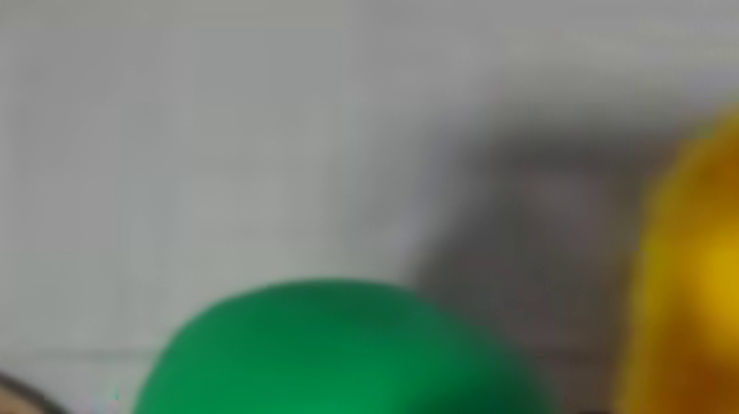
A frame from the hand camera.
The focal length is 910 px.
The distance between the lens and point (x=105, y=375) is 387 millimeters.
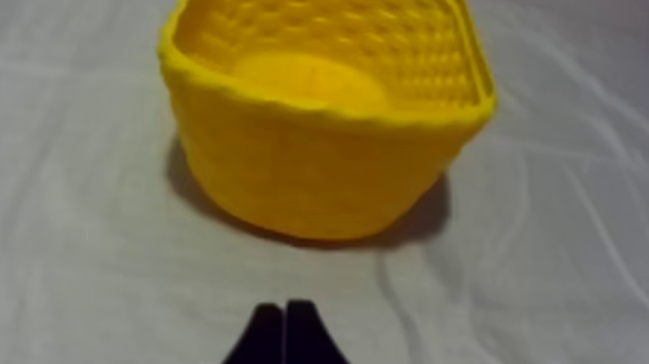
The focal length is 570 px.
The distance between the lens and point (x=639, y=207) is 423 millimeters.
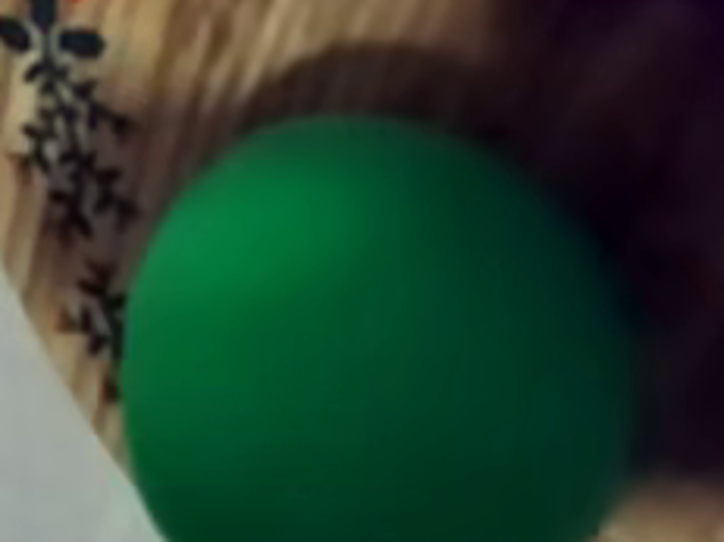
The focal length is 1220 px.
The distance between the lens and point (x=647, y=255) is 163 millimeters.
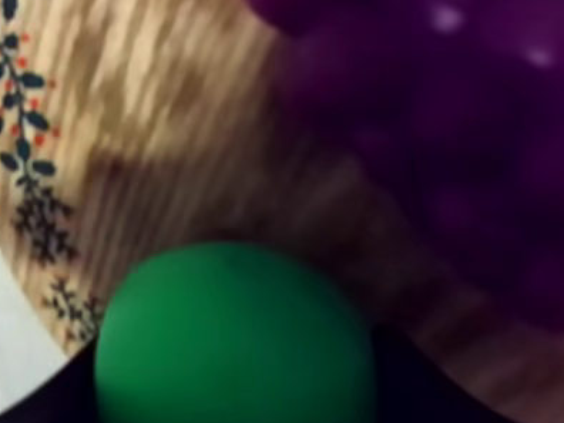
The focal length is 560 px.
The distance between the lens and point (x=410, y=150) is 79 millimeters.
